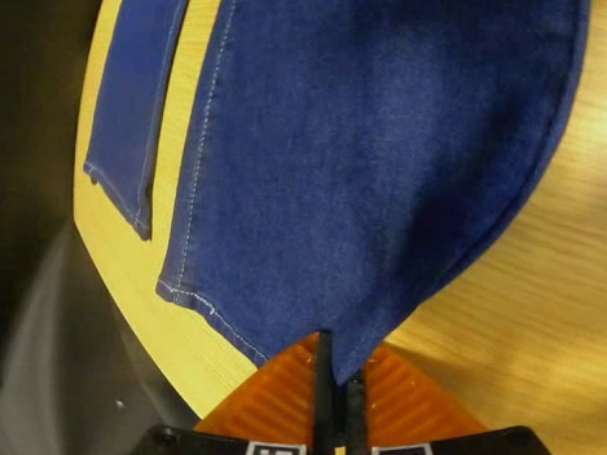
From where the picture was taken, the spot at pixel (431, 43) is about 4in away.
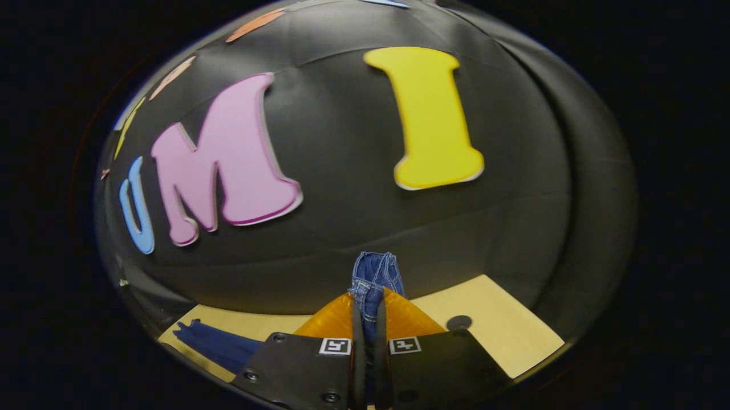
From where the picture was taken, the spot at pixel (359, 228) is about 15in away.
